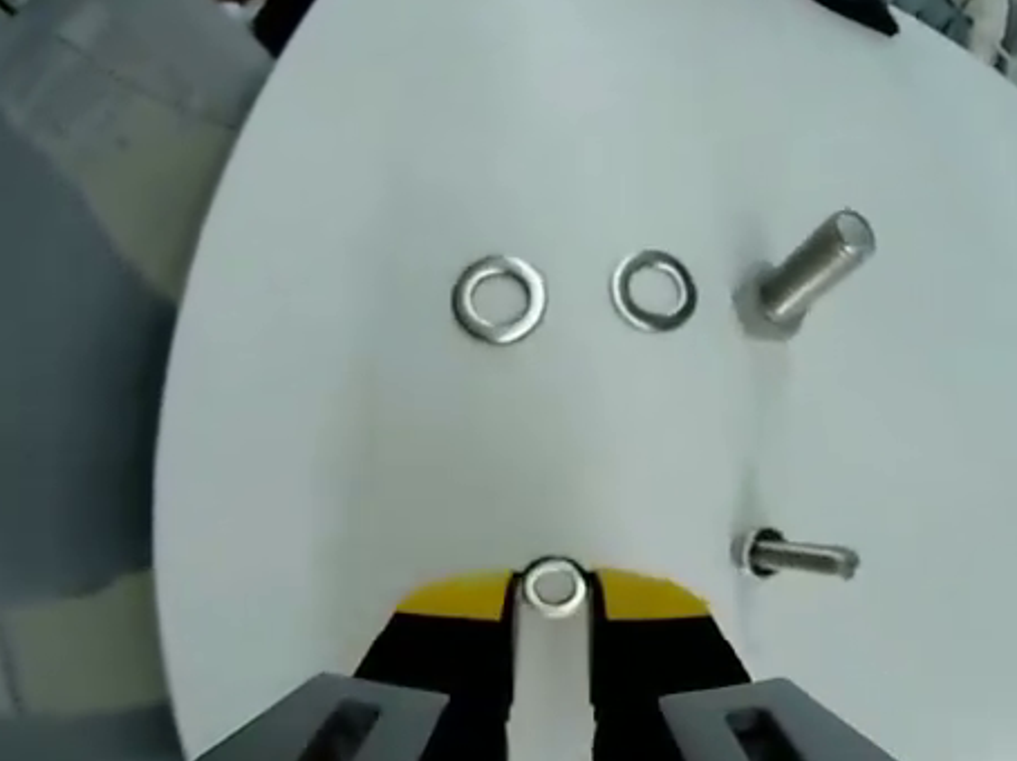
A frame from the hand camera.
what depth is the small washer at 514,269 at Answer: about 0.181 metres
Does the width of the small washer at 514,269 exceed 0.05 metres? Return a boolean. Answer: false
